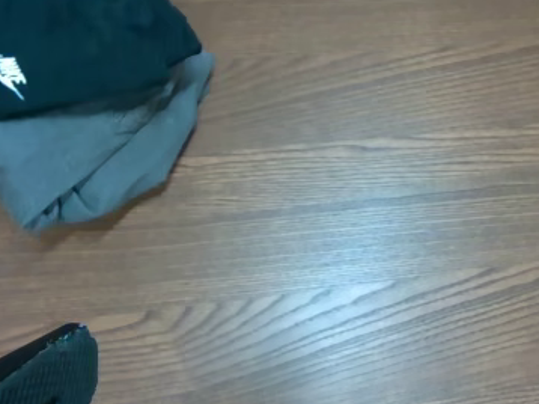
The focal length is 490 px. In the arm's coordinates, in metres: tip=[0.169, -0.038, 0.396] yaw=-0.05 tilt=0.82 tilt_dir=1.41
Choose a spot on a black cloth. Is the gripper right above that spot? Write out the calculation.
Black cloth: at (70, 35)
Where the gripper would land: (281, 362)
Gap right in the image ≈ -0.201 m
Gap up in the image ≈ 0.268 m
Image right, in the arm's axes = (cos(yaw), sin(yaw)) = (cos(-0.05), sin(-0.05)) = (0.999, -0.050)
Image up, in the arm's axes = (-sin(yaw), cos(yaw)) = (0.050, 0.999)
Move = gap right * image right + gap up * image up = -0.201 * (0.999, -0.050) + 0.268 * (0.050, 0.999) = (-0.187, 0.278) m
Target = tip + move = (0.169, -0.038) + (-0.187, 0.278) = (-0.018, 0.240) m
Length of the move = sqrt((-0.187)^2 + 0.278^2) = 0.335 m
Lined up (within 0.02 m)? 0.335 >= 0.02, so no
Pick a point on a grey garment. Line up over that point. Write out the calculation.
Grey garment: at (63, 163)
Where the gripper would land: (281, 362)
Gap right in the image ≈ -0.201 m
Gap up in the image ≈ 0.163 m
Image right, in the arm's axes = (cos(yaw), sin(yaw)) = (cos(-0.05), sin(-0.05)) = (0.999, -0.050)
Image up, in the arm's axes = (-sin(yaw), cos(yaw)) = (0.050, 0.999)
Move = gap right * image right + gap up * image up = -0.201 * (0.999, -0.050) + 0.163 * (0.050, 0.999) = (-0.193, 0.173) m
Target = tip + move = (0.169, -0.038) + (-0.193, 0.173) = (-0.024, 0.135) m
Length of the move = sqrt((-0.193)^2 + 0.173^2) = 0.259 m
Already lined up (within 0.02 m)? 0.259 >= 0.02, so no
